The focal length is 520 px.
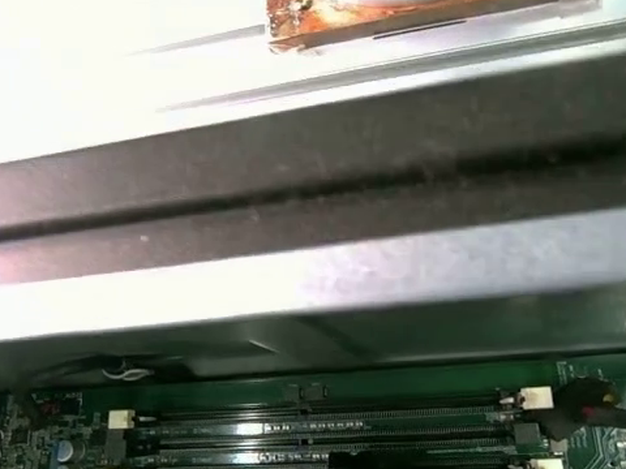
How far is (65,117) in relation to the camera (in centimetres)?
28.1

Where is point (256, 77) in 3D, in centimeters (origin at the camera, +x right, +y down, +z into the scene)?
(-2.8, -7.7, 25.7)

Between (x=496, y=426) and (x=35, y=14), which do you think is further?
(x=35, y=14)

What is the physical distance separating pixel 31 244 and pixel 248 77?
0.223 meters

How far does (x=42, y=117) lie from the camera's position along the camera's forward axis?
0.939ft

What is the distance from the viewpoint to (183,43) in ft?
0.909

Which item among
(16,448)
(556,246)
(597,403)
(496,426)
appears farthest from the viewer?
(16,448)

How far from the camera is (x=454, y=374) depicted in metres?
0.172

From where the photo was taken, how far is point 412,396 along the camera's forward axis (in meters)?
0.173

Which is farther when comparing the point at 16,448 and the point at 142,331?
the point at 16,448

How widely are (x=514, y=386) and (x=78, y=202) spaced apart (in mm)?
156

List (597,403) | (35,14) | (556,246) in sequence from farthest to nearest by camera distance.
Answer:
(35,14) → (597,403) → (556,246)

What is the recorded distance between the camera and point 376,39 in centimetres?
24.6

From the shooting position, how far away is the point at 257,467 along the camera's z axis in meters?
0.177

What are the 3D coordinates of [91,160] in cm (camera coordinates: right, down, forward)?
(-2.1, -0.7, 4.9)

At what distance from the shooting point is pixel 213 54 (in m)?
0.269

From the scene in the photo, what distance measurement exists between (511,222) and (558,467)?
0.133 metres

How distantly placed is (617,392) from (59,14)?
0.339 metres

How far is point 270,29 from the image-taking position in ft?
0.840

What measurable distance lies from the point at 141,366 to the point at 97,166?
0.486ft

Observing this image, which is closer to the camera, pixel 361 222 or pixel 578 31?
pixel 361 222

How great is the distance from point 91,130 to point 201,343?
16.7 centimetres

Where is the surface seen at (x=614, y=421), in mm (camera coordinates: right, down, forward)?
(77, 48, 125)
